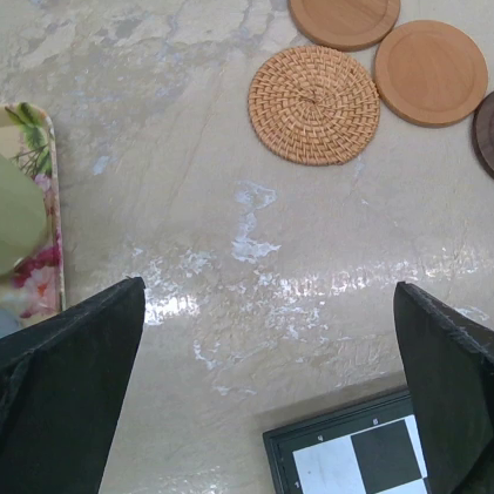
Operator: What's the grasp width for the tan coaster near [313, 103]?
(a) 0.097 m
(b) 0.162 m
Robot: a
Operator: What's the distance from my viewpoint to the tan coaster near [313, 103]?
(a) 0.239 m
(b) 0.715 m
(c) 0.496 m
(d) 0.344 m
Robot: d
